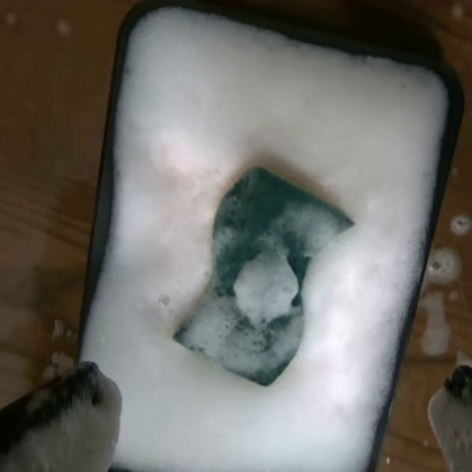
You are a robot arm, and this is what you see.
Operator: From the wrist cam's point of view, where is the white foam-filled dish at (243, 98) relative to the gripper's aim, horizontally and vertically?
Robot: Left by 18 millimetres, then up by 38 millimetres.
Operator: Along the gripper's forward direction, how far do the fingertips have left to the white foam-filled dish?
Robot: 170 millimetres.
